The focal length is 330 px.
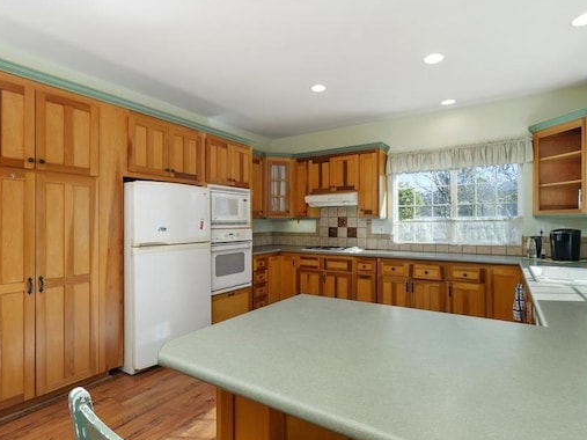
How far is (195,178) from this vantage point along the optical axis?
3302 mm

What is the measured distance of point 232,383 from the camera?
2.63 ft

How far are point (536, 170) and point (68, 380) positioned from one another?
4436 mm

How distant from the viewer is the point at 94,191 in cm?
260

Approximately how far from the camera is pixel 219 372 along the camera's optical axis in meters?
0.84

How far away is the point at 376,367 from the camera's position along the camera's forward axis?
2.78 feet

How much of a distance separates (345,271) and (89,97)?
9.75 ft

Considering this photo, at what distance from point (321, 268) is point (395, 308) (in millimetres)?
2684

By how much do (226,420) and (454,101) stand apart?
3695mm

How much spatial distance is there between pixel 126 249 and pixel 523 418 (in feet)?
9.21

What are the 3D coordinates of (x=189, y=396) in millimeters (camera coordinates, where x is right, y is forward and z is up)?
(-767, 2462, -1304)

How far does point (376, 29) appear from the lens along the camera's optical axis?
2.25 metres

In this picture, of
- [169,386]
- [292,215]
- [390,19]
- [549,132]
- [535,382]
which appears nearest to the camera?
[535,382]

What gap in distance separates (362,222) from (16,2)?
3.77 meters

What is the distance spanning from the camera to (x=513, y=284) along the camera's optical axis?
120 inches

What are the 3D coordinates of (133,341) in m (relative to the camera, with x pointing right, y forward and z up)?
(-1.29, 2.72, -0.98)

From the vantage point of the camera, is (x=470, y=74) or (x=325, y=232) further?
(x=325, y=232)

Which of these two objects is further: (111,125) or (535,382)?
(111,125)

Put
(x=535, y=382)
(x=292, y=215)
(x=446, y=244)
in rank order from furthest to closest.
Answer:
(x=292, y=215), (x=446, y=244), (x=535, y=382)

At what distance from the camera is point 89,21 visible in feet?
7.15

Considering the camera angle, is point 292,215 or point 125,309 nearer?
point 125,309

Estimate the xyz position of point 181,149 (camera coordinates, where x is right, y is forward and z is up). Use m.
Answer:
(-1.05, 3.18, 0.66)

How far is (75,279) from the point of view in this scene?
2.48m
